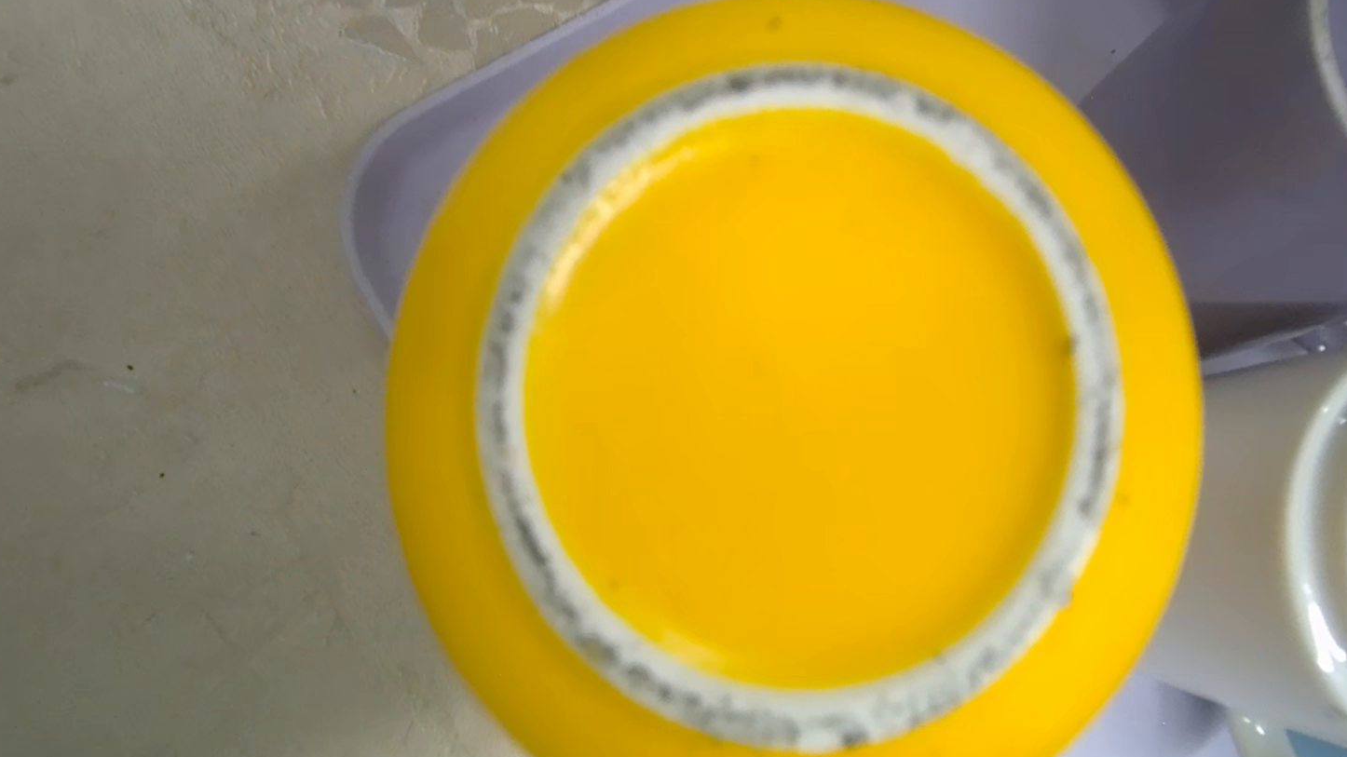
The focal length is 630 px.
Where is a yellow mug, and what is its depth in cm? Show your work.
Position in the image: (792, 405)
Opposite edges: (460, 670), (1162, 247)
Span in pixels = sqrt((1162 - 460)**2 + (670 - 247)**2) = 820 px
True span ~ 7.1 cm
Depth = focal length * true span / span in pixels = 630 * 7.1 / 820 = 5.5 cm
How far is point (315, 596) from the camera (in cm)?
17.3
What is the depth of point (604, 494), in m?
0.052
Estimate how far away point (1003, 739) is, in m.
0.052
